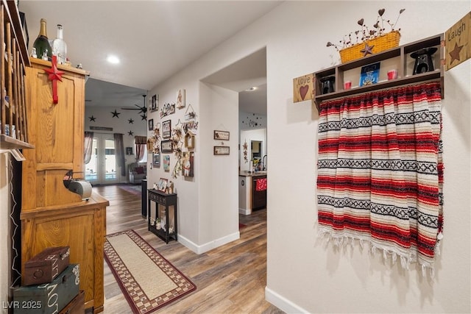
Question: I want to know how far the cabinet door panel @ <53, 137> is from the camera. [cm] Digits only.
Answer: 164

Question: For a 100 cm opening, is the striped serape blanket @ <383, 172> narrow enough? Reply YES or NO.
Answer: YES.

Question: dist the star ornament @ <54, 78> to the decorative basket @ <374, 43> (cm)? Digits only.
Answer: 198

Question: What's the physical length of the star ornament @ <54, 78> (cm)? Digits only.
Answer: 31

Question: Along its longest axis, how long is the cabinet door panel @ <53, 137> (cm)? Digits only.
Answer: 90

